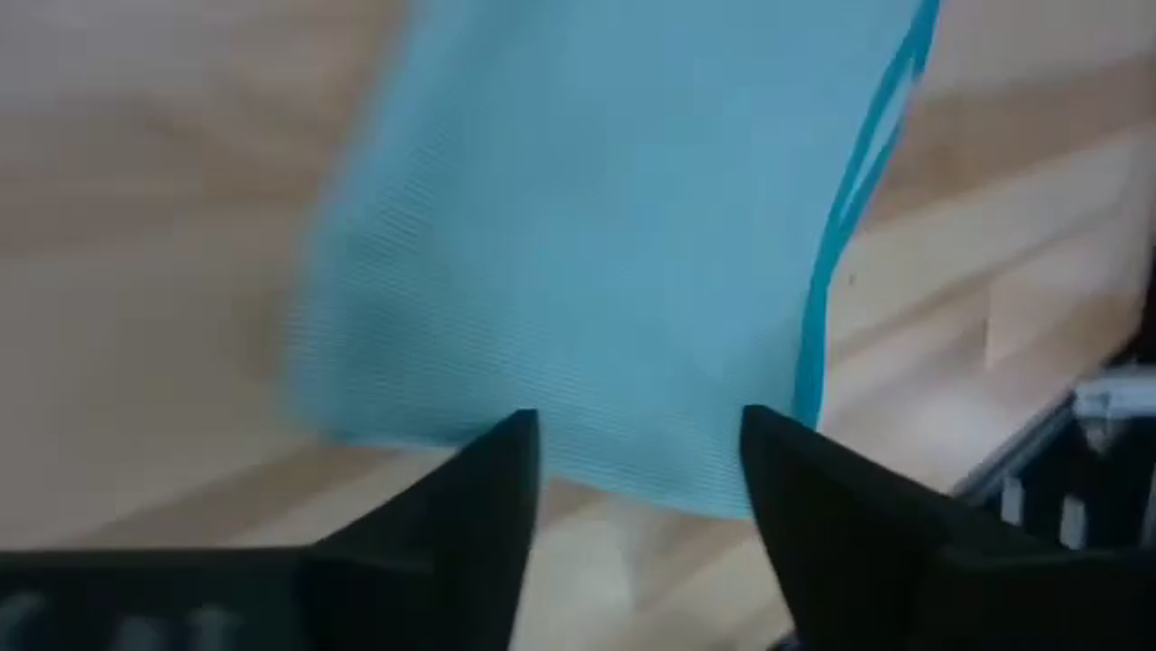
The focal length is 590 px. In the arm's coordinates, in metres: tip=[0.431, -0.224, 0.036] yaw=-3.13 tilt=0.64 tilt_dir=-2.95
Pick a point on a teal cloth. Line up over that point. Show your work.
Teal cloth: at (607, 179)
Where the gripper would land: (552, 391)
Offset right in the picture ≈ 0.016 m
Offset up in the picture ≈ 0.046 m
Picture right, in the arm's axes = (cos(yaw), sin(yaw)) = (cos(-3.13), sin(-3.13)) = (-1.000, -0.012)
Picture up, in the arm's axes = (-sin(yaw), cos(yaw)) = (0.012, -1.000)
Move = offset right · picture right + offset up · picture up = 0.016 · (-1.000, -0.012) + 0.046 · (0.012, -1.000) = (-0.015, -0.046) m
New position = tip + move = (0.431, -0.224) + (-0.015, -0.046) = (0.416, -0.270) m
Length of the move = √((-0.015)² + (-0.046)²) = 0.048 m
Lined up to begin with (within 0.02 m)? 0.048 ≥ 0.02, so no
